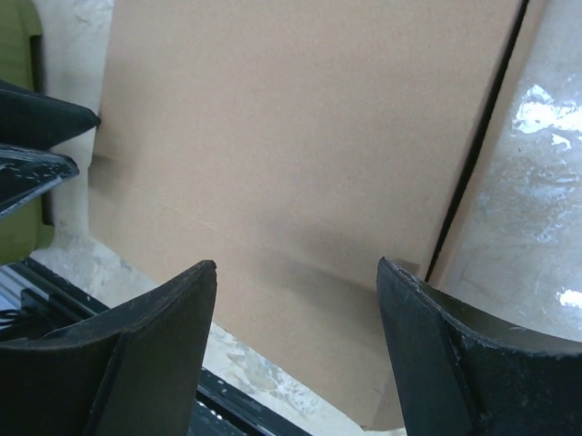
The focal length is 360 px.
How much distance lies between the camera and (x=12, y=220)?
0.43m

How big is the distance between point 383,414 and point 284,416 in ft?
0.60

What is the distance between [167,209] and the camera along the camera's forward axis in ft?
0.79

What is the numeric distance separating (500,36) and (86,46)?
0.41 metres

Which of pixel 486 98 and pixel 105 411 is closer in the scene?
pixel 105 411

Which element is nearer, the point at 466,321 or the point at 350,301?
the point at 466,321

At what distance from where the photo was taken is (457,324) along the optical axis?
0.08 metres

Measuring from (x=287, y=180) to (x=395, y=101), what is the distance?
64mm

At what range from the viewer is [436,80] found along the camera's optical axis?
142 millimetres

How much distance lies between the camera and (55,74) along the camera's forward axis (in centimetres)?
42.5

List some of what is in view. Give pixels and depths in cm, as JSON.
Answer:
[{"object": "brown panel", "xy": [301, 136], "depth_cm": 17.8}]

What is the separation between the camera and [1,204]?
214mm

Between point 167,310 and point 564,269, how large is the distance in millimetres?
206

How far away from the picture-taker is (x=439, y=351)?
8.1 cm

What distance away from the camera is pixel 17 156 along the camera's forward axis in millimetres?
202

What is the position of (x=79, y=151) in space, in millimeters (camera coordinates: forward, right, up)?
(422, -261, 86)

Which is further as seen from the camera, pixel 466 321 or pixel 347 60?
pixel 347 60

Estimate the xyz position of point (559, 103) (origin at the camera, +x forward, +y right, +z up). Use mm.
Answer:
(183, 135, 62)
